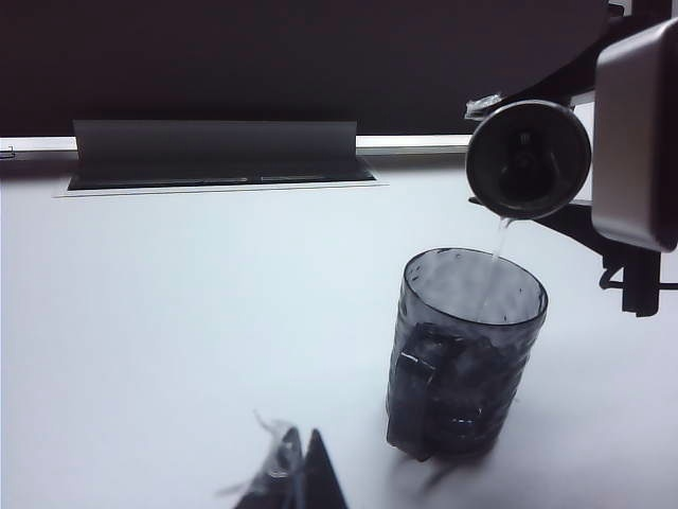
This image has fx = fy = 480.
- Can you see the cup? Return a boolean.
= true
